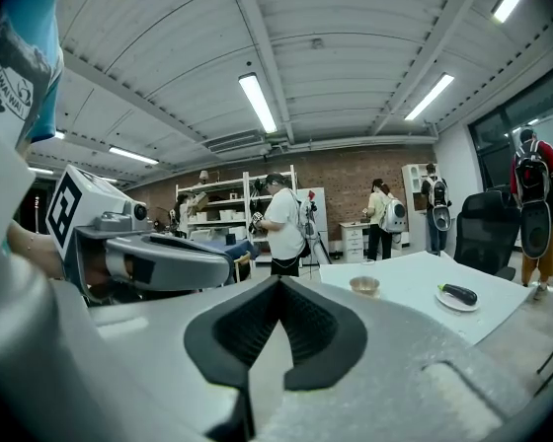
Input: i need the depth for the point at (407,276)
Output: approximately 0.544 m
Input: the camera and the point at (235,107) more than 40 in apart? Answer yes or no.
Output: yes
